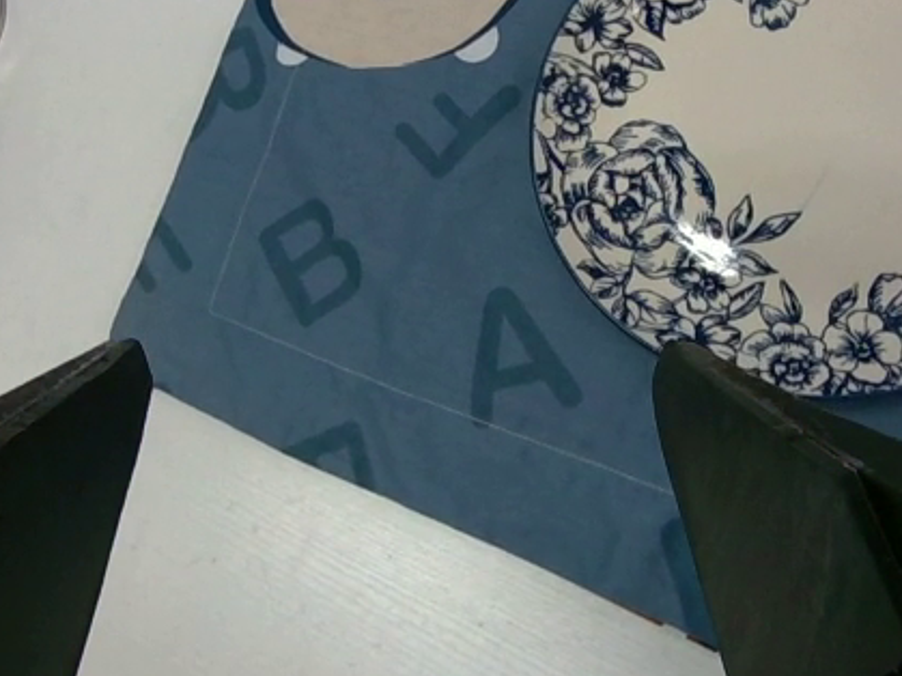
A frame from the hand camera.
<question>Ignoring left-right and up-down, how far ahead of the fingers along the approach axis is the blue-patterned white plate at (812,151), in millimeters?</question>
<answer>169 millimeters</answer>
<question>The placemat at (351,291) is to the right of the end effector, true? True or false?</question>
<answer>false</answer>
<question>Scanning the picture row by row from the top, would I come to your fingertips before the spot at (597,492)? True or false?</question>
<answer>true</answer>
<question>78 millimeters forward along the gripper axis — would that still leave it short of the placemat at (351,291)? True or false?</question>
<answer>true</answer>
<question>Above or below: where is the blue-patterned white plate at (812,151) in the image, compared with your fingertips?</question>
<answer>above</answer>
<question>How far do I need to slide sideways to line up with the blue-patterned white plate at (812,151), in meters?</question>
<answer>0.167 meters right</answer>
